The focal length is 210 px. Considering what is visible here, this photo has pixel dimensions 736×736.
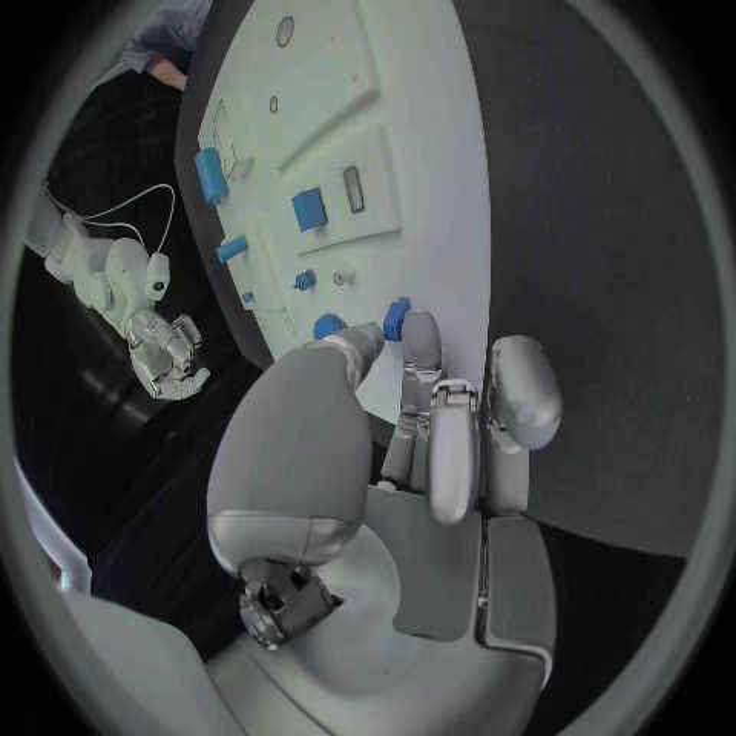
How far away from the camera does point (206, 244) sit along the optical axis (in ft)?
1.166

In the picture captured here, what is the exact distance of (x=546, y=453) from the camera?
15.0 centimetres

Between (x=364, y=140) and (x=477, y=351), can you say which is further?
(x=477, y=351)

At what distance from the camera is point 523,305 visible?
0.367ft

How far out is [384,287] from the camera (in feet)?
0.538

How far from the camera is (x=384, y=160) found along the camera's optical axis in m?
0.100

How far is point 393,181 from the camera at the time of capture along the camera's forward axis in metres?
0.108

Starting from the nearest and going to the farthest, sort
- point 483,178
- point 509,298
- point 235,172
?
point 483,178 → point 509,298 → point 235,172

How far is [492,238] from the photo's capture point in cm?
10.3

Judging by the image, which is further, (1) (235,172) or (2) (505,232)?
(1) (235,172)

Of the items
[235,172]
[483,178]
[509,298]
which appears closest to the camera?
[483,178]

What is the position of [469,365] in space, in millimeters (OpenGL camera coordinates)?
(78, 3, -155)

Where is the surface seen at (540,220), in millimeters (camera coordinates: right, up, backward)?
(93, 66, -81)

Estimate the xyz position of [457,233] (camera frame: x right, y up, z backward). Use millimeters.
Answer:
(52, 66, -111)

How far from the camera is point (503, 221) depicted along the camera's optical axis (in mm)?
94

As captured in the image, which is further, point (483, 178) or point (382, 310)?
point (382, 310)

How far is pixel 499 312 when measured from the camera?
0.125 meters

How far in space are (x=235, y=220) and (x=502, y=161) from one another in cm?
30.1

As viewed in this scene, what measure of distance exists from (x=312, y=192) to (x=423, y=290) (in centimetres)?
10.1

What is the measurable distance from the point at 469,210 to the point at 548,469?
20.2 centimetres

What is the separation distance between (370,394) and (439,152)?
0.207 m

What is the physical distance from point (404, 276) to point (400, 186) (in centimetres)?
5.2

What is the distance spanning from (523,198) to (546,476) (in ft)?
0.669
